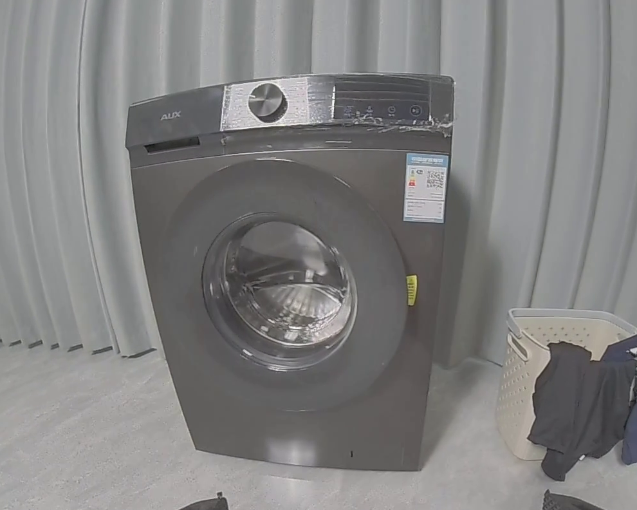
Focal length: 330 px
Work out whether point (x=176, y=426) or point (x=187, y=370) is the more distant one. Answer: Point (x=176, y=426).
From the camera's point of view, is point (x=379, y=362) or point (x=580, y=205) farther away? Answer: Point (x=580, y=205).
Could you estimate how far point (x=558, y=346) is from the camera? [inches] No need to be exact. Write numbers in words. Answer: Twenty-two inches.
